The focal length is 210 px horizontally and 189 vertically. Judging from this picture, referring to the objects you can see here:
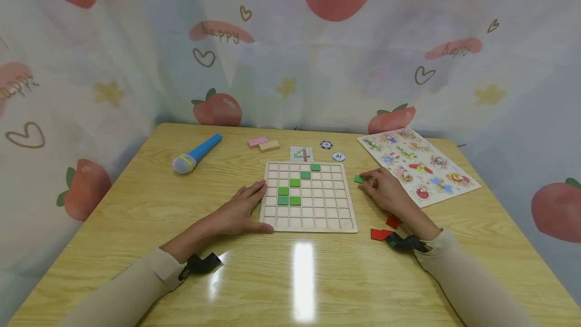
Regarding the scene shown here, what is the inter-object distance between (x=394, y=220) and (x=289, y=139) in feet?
1.263

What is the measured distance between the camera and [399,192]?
473 mm

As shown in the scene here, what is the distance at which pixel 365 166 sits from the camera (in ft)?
2.024

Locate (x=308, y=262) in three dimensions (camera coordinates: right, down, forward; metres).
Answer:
(0.039, 0.221, 0.422)

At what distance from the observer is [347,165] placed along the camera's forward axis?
0.617 meters

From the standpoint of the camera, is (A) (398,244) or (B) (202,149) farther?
(B) (202,149)

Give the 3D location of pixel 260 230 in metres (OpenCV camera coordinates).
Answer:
(-0.059, 0.159, 0.445)

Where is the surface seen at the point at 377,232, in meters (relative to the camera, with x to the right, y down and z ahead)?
(0.198, 0.174, 0.474)

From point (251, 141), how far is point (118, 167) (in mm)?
366

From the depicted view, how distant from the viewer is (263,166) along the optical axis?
0.595 meters

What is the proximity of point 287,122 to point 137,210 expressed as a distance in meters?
0.489

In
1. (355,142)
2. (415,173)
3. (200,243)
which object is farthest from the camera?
(355,142)

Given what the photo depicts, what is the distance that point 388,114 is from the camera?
68.6 cm

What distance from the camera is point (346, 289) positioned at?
1.297ft

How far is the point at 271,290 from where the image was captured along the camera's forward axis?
0.391m

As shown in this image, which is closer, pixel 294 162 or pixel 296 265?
pixel 296 265

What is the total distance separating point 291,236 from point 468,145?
0.711 metres

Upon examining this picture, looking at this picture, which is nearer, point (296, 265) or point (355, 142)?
point (296, 265)

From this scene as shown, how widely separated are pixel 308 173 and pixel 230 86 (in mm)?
363

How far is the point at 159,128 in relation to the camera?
679 millimetres

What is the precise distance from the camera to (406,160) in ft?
2.082

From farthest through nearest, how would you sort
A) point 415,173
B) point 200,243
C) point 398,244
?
point 415,173
point 398,244
point 200,243

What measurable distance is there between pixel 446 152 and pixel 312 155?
434mm
